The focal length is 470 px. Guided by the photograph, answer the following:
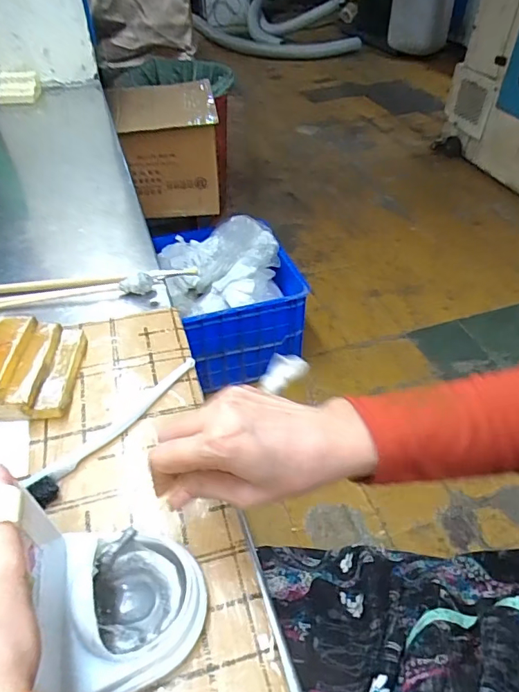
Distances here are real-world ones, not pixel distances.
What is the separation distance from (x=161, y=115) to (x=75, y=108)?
0.371 metres

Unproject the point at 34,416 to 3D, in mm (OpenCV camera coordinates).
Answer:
(-188, 59, 395)

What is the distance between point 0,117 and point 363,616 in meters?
1.145

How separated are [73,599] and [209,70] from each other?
2.162 metres

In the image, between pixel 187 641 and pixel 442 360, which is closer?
pixel 187 641

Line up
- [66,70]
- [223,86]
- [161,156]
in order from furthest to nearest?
[223,86], [161,156], [66,70]

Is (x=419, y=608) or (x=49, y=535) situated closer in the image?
(x=49, y=535)

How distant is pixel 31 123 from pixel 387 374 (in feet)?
3.873

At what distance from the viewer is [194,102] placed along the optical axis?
1367mm

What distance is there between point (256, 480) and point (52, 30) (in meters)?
1.132

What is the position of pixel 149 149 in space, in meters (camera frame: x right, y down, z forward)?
(-0.295, -0.527, 1.268)

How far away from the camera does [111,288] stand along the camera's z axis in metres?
0.531

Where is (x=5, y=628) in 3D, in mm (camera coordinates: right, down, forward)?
(-97, 108, 181)

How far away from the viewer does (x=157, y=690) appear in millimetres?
267

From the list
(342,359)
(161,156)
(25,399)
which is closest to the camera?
(25,399)

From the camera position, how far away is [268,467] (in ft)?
0.874

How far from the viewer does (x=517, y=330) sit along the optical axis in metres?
1.729

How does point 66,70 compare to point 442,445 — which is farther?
point 66,70

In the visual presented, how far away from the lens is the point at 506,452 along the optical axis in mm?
315

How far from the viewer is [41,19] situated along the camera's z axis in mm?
982

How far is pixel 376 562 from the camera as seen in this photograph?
364mm

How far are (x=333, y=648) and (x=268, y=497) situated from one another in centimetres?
13.9

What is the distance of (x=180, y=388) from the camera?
42.7cm
